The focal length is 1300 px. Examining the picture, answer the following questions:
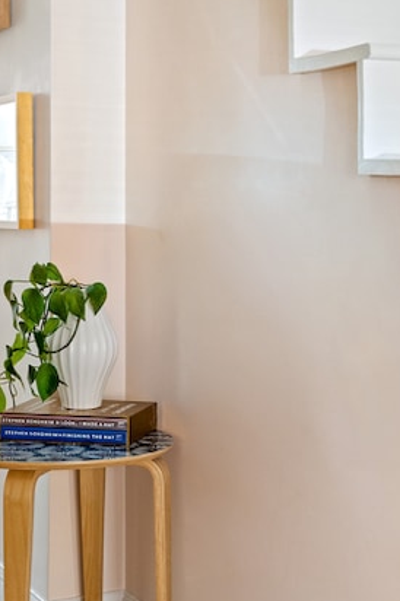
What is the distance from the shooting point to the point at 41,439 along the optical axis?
2.48 meters

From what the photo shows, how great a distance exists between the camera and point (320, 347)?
2110 millimetres

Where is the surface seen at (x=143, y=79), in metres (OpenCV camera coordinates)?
(-0.12, -0.47, 2.75)

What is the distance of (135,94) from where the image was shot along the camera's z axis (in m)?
2.80

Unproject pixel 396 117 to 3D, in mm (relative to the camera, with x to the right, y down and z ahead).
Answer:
(298, -278, 1945)

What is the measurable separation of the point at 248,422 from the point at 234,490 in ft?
0.48

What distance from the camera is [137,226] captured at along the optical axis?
2.80 meters

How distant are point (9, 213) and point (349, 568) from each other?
129 centimetres

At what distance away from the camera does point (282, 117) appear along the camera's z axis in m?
2.20

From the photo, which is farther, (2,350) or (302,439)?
(2,350)

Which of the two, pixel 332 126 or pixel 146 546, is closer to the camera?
pixel 332 126

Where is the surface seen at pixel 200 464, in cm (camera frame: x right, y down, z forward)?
(0, 32, 255)

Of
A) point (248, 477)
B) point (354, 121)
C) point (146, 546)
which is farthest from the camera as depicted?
point (146, 546)

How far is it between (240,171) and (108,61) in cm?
62

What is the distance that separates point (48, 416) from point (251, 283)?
475 millimetres

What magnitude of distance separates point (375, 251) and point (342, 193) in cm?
13

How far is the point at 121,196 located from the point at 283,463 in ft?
2.86

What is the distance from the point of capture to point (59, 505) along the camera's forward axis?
2.80 meters

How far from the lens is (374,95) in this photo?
6.29 ft

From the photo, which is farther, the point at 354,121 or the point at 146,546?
the point at 146,546

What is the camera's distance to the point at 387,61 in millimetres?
1920

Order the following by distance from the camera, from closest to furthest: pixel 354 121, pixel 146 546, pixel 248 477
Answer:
pixel 354 121 < pixel 248 477 < pixel 146 546

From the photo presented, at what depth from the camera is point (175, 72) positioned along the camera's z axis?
2.61 metres
